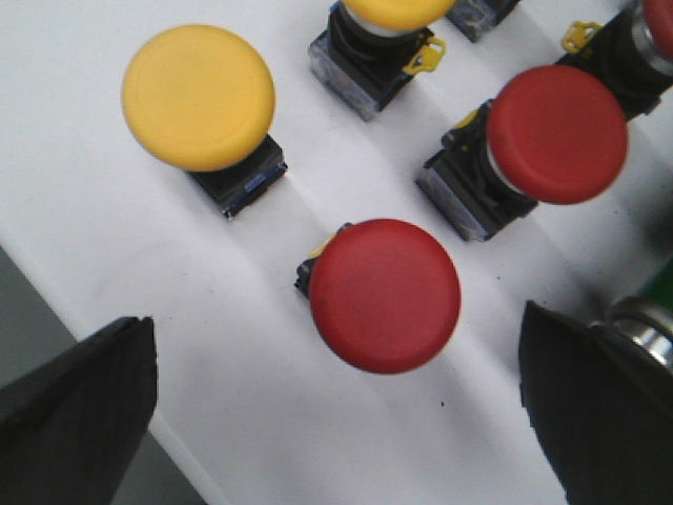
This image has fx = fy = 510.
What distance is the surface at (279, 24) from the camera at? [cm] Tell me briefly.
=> Depth: 21.3 cm.
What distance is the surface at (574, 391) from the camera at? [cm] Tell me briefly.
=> Depth: 8.5 cm.
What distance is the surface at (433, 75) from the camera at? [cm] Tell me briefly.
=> Depth: 21.7 cm.
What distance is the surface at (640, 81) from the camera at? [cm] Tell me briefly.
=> Depth: 17.2 cm.
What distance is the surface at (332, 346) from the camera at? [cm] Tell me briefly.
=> Depth: 12.7 cm.
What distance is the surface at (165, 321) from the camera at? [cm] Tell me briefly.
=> Depth: 19.2 cm.
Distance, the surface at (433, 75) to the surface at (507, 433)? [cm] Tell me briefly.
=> ~14.6 cm
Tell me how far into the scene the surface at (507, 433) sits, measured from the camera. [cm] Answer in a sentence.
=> The surface at (507, 433) sits about 19.7 cm away.
